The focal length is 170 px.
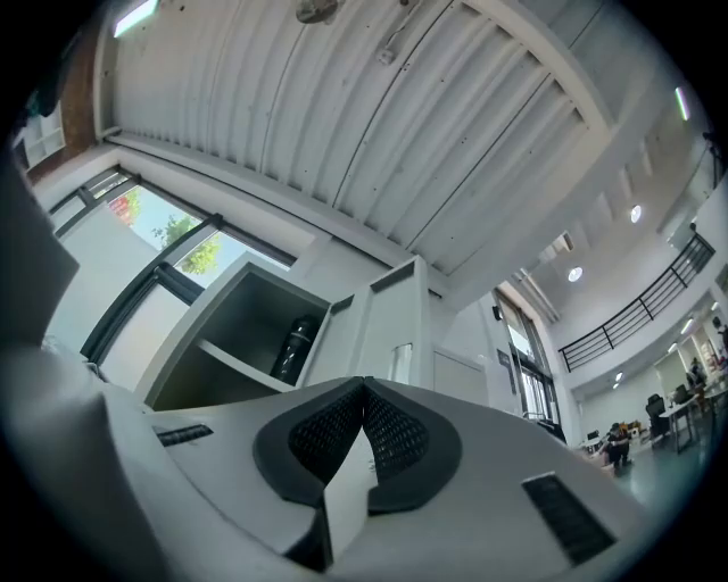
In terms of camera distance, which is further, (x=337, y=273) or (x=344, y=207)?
(x=344, y=207)

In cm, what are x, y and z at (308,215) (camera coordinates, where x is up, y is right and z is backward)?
(56.1, -40.6, -118.6)

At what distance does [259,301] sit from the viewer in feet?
1.480

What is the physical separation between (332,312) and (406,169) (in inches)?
43.89

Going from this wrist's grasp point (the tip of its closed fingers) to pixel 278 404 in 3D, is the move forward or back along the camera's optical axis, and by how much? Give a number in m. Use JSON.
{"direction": "back", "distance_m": 0.042}

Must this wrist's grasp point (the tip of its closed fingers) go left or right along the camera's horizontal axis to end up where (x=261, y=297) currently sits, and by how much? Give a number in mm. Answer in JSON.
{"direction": "left", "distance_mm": 280}

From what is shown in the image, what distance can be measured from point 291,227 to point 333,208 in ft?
1.251

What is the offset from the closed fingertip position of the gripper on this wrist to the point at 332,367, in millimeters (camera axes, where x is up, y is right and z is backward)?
(-76, -44, -164)

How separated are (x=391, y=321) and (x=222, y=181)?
176.2 cm

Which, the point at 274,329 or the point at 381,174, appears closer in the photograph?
the point at 274,329

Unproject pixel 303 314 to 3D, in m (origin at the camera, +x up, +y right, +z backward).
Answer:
(-0.067, -0.170, -0.467)

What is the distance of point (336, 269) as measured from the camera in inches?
43.93

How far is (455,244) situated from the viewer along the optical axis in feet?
4.307

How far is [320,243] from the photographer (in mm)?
1170

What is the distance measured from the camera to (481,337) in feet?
4.900

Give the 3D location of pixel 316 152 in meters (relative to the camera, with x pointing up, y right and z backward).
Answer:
(0.998, -0.338, -1.025)

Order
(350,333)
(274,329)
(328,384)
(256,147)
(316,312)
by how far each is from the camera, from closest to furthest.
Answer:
1. (328,384)
2. (350,333)
3. (316,312)
4. (274,329)
5. (256,147)

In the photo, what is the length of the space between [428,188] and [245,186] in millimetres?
1395

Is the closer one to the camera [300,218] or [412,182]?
[412,182]

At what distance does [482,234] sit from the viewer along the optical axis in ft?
3.876

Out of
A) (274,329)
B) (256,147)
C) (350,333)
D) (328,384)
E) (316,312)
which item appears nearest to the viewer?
(328,384)

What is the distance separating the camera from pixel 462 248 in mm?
1314

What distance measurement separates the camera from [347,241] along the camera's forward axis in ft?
4.228

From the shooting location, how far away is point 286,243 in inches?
50.41

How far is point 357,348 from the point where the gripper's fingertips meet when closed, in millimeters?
147

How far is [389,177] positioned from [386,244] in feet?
1.663

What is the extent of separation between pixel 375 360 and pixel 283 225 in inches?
49.80
